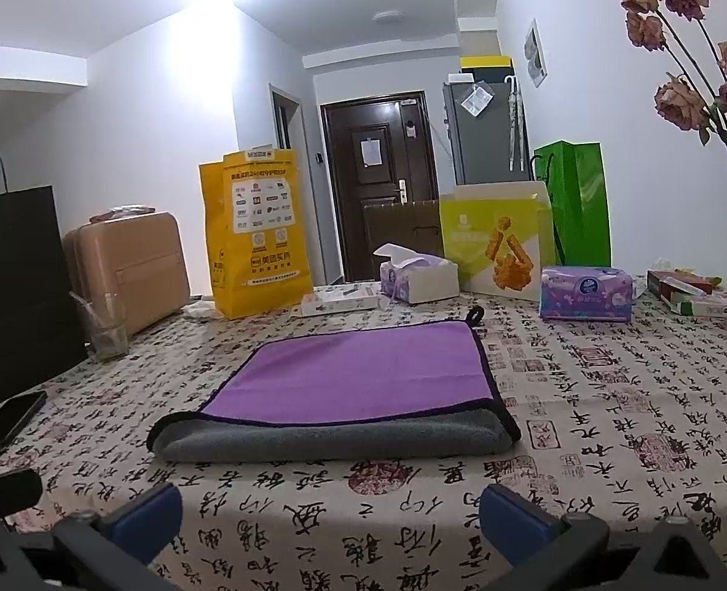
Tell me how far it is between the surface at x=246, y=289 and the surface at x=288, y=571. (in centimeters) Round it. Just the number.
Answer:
62
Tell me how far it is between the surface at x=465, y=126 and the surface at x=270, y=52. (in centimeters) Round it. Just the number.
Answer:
194
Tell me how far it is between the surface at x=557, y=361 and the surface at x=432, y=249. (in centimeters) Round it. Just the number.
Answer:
110
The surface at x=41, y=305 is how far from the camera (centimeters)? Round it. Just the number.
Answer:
62
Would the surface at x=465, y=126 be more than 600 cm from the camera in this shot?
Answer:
No
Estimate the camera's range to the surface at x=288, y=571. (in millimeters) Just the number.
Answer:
259
